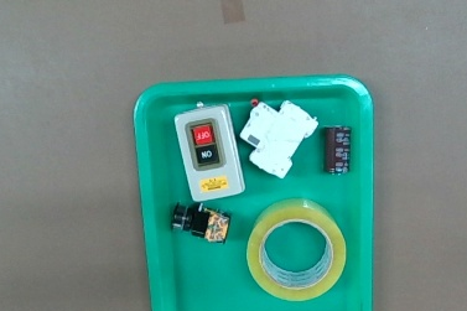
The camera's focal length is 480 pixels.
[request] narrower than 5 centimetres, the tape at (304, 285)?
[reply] no
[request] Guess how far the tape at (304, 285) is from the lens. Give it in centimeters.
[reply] 55.2 centimetres
